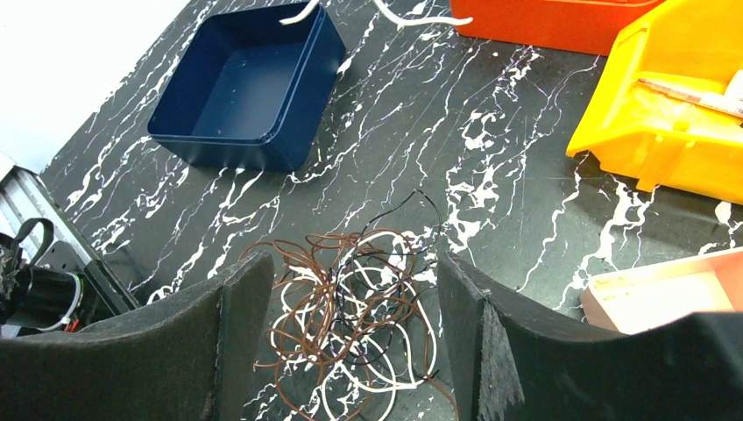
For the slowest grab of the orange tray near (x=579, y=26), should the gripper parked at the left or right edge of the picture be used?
left
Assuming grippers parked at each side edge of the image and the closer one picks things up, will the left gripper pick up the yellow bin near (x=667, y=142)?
no
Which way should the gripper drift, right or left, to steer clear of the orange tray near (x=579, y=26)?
left
